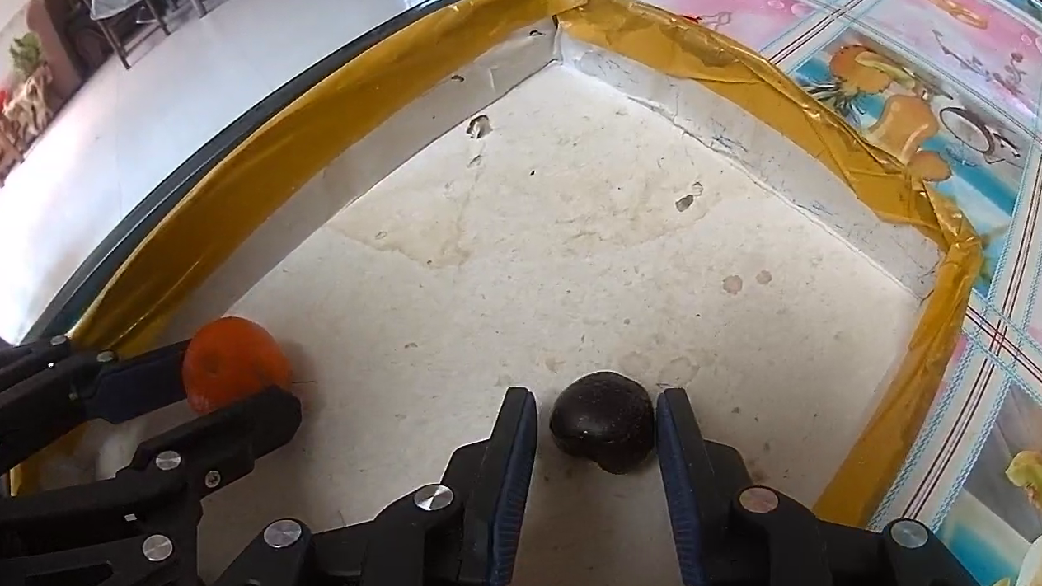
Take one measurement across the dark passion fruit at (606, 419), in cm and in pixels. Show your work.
Real size ≈ 2.2 cm
Endpoints: (589, 459), (626, 376)
Apparent size = √((626 − 589)² + (459 − 376)²) = 91 px
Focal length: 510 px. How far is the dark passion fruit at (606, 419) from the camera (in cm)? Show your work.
Depth = focal length × real size / apparent size = 510 × 2.2 / 91 = 12.3 cm
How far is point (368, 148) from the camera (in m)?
0.168
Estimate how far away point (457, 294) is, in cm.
15.5
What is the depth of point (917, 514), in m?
0.110
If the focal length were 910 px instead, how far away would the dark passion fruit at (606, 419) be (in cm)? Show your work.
Depth = focal length × real size / apparent size = 910 × 2.2 / 91 = 22.0 cm
